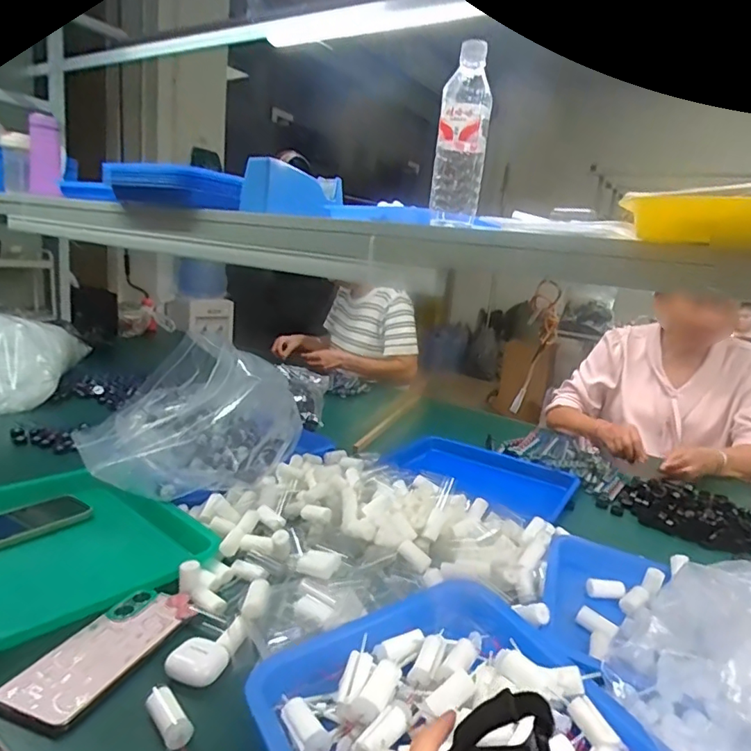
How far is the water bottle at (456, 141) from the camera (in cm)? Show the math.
Edge pixels: (475, 39), (451, 220)
Physical size: about 23.9 cm
Size in pixels = sqrt((475 - 451)^2 + (220 - 39)^2) = 183 px
Focal length: about 530 px
Depth = focal length * physical size / size in pixels = 530 * 23.9 / 183 = 69.2 cm
